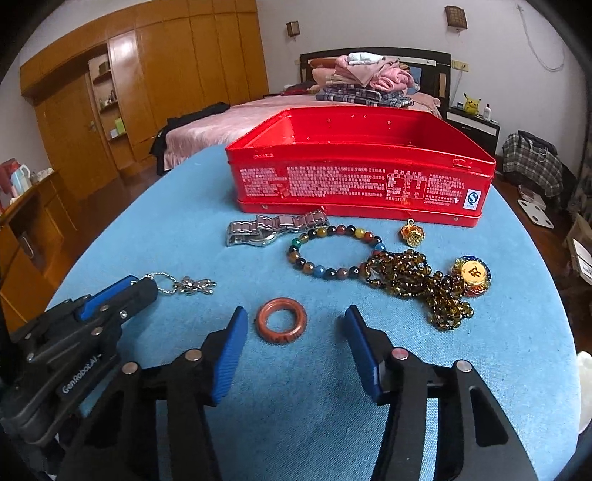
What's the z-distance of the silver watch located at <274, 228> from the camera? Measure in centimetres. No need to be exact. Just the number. 19
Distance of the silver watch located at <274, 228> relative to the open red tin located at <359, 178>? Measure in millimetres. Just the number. 80
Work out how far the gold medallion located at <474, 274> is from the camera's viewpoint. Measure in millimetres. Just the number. 124
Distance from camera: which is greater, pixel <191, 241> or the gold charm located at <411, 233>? pixel <191, 241>
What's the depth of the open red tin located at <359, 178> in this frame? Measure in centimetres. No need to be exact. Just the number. 17
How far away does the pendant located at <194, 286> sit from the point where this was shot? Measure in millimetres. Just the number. 154
